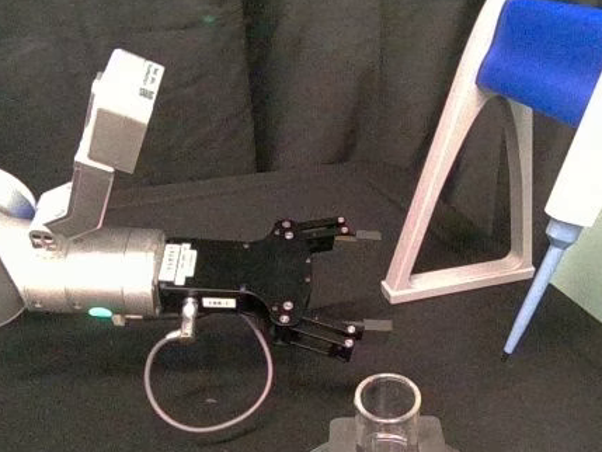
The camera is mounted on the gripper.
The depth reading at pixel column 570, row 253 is 90 centimetres.
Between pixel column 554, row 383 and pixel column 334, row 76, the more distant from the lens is pixel column 334, row 76.
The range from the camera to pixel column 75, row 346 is 47 centimetres.
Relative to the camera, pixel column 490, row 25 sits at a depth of 43 centimetres.
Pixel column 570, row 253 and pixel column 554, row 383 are 55 centimetres apart.
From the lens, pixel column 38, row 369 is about 45 centimetres away.
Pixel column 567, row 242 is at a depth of 32 centimetres.
